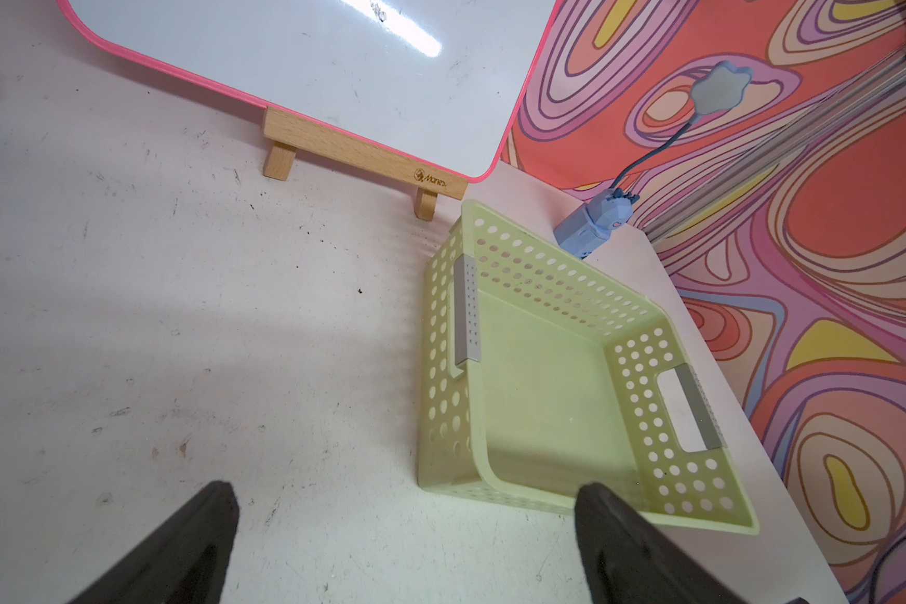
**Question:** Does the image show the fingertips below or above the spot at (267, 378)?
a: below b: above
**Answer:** a

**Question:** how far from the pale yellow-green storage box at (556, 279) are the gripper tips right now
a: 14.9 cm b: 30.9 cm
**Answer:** b

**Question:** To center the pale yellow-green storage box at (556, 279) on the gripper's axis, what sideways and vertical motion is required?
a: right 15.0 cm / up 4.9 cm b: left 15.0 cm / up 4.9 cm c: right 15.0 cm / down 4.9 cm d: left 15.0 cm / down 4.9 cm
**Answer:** c

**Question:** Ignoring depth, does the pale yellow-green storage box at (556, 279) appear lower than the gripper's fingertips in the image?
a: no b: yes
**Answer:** a

